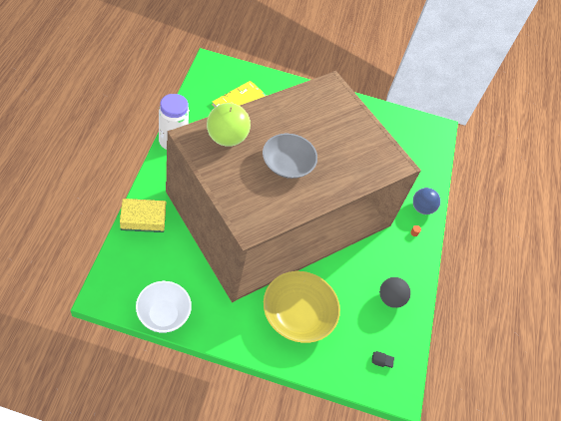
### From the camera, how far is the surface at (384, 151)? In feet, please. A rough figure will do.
Roughly 4 ft from the viewpoint.

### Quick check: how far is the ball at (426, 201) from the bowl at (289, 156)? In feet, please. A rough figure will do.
Just about 1 ft.

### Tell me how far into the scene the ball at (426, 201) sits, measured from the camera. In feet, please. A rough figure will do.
Maybe 5 ft.

